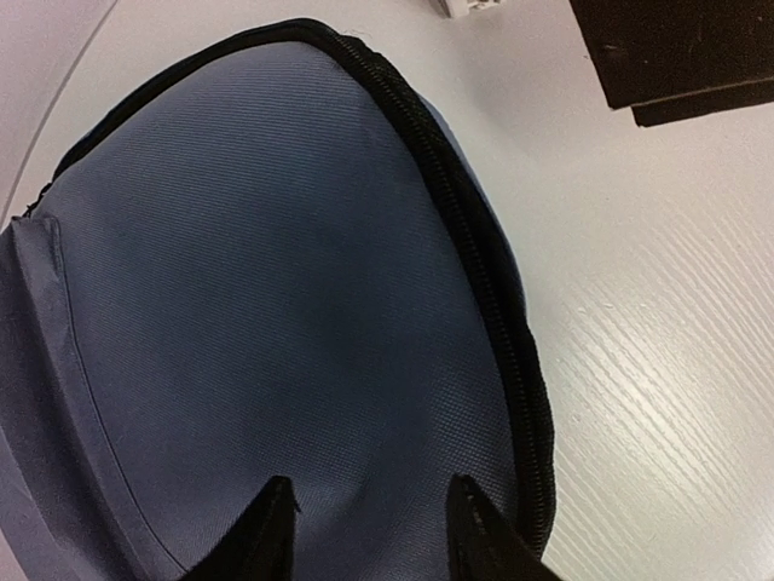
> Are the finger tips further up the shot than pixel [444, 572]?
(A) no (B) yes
B
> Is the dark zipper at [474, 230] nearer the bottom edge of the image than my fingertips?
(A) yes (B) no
B
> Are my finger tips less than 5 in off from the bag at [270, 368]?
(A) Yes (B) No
A
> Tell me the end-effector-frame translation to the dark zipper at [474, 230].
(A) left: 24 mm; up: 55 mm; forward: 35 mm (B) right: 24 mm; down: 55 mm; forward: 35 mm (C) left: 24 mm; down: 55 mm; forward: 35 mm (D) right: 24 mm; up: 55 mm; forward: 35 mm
D
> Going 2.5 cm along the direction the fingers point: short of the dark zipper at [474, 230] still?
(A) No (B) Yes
B
